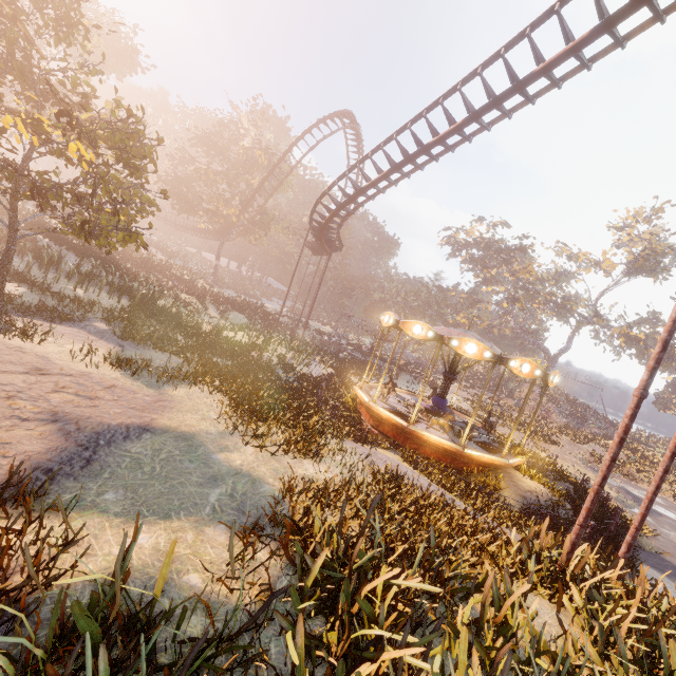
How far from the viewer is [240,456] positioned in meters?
6.63

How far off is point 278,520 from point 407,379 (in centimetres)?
3043

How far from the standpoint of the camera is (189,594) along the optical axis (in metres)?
3.63

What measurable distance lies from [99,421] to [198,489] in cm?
244

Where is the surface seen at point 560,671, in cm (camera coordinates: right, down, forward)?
(272, 408, 414)

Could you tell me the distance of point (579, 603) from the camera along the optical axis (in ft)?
17.3

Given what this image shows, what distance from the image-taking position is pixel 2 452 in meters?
4.63

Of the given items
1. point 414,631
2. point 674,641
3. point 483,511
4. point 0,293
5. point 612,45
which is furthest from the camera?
point 612,45

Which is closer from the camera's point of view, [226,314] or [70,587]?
[70,587]

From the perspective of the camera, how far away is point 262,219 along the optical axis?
3891 centimetres

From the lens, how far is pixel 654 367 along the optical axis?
5.94 metres

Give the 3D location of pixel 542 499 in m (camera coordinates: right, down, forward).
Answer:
(7.12, 5.61, 11.77)

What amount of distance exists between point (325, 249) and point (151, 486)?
2394 centimetres

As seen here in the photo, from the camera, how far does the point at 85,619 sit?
2.54m

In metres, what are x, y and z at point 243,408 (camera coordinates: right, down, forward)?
(-2.35, 1.75, 8.41)

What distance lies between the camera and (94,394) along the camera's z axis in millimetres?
7000

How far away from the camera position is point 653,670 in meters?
4.94

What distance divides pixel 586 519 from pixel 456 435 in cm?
766

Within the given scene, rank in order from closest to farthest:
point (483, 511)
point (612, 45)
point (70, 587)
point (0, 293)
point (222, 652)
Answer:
point (222, 652)
point (70, 587)
point (0, 293)
point (483, 511)
point (612, 45)

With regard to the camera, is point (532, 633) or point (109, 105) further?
point (109, 105)

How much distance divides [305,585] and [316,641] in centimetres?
48

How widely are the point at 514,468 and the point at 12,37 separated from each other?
62.3 feet
